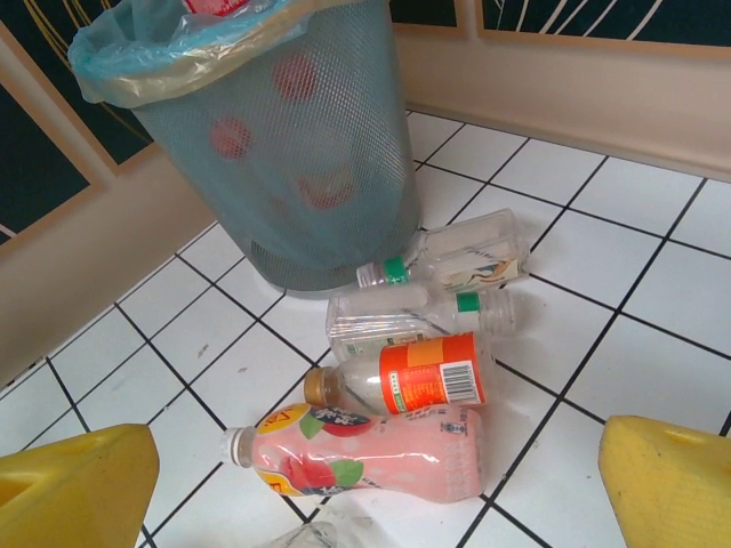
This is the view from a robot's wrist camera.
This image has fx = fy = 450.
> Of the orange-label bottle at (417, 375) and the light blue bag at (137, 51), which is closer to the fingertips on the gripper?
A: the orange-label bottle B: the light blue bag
A
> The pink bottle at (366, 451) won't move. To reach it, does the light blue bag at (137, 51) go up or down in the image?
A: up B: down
B
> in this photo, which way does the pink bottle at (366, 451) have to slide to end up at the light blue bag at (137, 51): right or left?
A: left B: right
A
